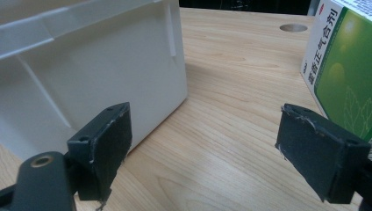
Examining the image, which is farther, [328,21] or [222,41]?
[222,41]

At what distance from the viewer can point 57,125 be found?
112 mm

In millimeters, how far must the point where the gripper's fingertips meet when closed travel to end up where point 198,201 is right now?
68

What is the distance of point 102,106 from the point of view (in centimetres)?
13.4

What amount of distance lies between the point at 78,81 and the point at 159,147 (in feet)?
0.312

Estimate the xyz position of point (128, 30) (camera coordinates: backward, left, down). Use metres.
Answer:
(-0.131, 0.039, -0.051)

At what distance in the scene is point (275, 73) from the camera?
0.845 feet

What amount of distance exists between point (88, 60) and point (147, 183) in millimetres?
102

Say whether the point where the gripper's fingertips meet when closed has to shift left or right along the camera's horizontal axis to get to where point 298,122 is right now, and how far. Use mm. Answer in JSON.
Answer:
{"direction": "right", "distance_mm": 38}

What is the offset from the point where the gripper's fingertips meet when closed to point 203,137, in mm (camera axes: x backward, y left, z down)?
(-72, -9, 25)

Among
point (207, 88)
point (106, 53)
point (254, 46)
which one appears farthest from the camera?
point (254, 46)

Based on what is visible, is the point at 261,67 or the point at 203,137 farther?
the point at 261,67

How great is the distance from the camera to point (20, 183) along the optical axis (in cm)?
5.1

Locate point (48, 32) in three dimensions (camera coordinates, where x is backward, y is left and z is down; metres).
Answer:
(-0.088, 0.064, -0.033)

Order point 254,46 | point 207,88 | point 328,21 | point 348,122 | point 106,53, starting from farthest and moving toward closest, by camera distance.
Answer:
point 254,46 > point 207,88 > point 328,21 > point 348,122 > point 106,53

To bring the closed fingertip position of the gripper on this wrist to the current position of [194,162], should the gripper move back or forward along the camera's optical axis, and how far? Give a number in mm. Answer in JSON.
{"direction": "forward", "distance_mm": 52}

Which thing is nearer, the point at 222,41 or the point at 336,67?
the point at 336,67

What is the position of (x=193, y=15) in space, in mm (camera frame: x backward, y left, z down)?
(-527, -21, -249)

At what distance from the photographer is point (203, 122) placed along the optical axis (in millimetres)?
201

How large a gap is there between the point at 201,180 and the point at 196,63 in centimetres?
19.6

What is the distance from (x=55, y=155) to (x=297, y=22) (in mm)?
476

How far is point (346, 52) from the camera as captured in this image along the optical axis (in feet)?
0.499

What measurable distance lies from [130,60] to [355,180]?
137mm

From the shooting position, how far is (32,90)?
9.7 cm

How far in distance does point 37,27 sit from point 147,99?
97 millimetres

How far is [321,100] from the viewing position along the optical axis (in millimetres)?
191

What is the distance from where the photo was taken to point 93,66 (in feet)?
0.391
